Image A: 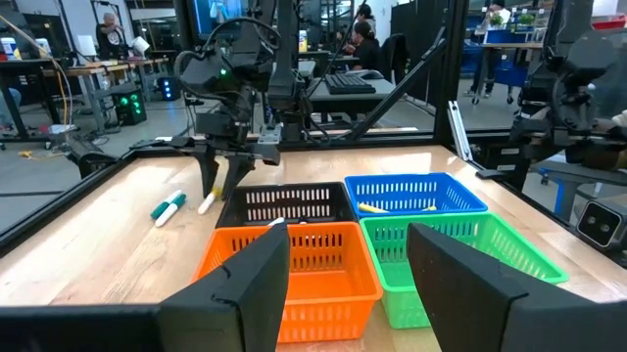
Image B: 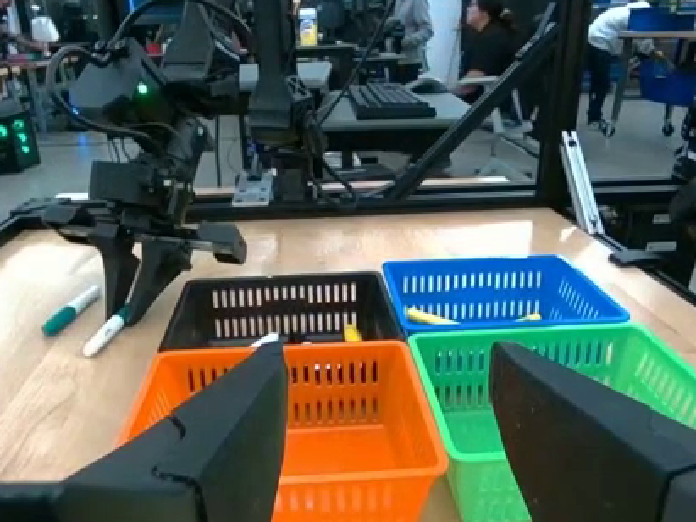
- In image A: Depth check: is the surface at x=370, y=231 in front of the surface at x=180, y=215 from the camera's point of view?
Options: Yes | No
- Yes
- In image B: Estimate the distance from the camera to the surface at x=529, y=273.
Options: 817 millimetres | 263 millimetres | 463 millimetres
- 463 millimetres
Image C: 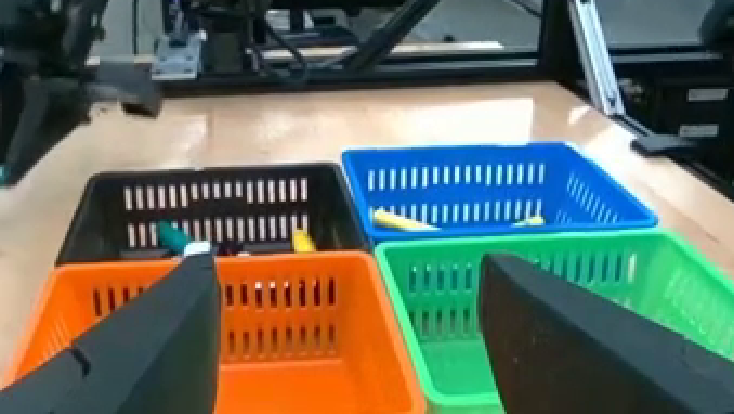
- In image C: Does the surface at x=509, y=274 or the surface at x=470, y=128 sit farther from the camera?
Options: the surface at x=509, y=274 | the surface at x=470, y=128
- the surface at x=470, y=128
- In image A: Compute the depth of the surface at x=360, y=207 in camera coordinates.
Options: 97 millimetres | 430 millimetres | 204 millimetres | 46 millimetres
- 430 millimetres
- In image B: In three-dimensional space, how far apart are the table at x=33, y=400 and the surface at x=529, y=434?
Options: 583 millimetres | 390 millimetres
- 390 millimetres
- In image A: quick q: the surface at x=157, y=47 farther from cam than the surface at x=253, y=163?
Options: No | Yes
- Yes
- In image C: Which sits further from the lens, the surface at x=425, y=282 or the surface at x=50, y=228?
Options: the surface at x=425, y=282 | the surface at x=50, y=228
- the surface at x=50, y=228
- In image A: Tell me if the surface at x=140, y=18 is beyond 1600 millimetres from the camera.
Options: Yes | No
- Yes
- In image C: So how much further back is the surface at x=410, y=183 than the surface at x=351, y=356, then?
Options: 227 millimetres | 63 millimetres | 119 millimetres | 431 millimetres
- 119 millimetres
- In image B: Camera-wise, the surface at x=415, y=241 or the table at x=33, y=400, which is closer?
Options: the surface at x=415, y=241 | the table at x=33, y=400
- the table at x=33, y=400
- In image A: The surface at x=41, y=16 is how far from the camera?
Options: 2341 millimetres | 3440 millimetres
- 3440 millimetres
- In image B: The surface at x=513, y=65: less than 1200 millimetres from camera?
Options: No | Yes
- Yes
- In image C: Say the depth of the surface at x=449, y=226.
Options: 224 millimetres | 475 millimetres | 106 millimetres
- 475 millimetres
